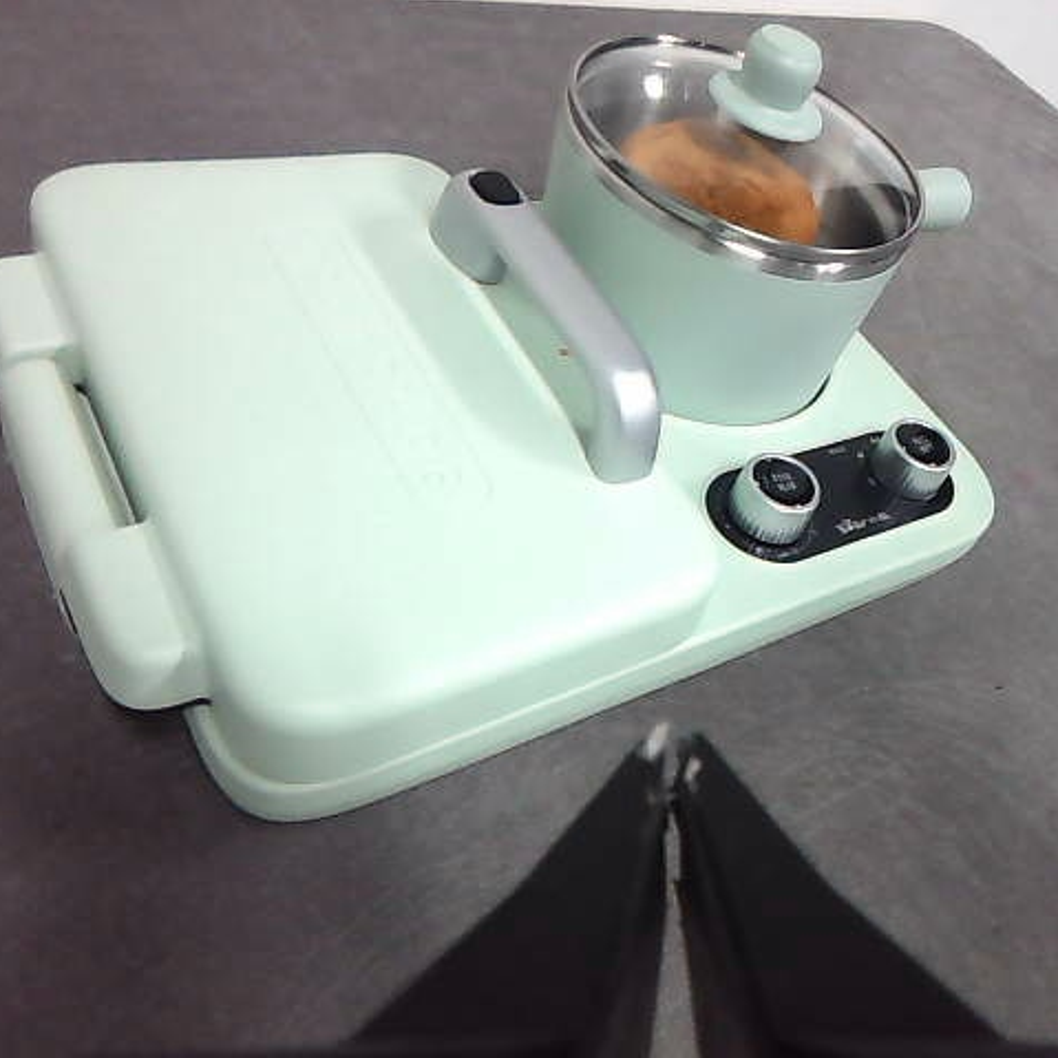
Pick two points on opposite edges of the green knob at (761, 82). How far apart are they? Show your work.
Actual span ≈ 4.3 cm
Edge pixels: (712, 82), (816, 82)
Apparent span = 816 - 712 = 104 px
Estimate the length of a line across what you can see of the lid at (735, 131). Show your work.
Actual span ≈ 15.4 cm
Edge pixels: (586, 57), (918, 223)
Apparent span = sqrt((918 - 586)^2 + (223 - 57)^2) = 371 px
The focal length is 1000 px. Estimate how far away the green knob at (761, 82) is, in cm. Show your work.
Distance = focal length * actual span / apparent span = 1000 * 4.3 / 104 = 41.3 cm
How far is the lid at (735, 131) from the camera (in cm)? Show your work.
Distance = focal length * actual span / apparent span = 1000 * 15.4 / 371 = 41.5 cm
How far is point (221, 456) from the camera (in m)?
0.305
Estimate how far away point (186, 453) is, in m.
0.302
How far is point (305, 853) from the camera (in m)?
0.324
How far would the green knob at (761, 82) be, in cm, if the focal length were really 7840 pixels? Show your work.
Distance = focal length * actual span / apparent span = 7840 * 4.3 / 104 = 324.2 cm
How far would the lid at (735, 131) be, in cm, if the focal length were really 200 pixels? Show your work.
Distance = focal length * actual span / apparent span = 200 * 15.4 / 371 = 8.3 cm
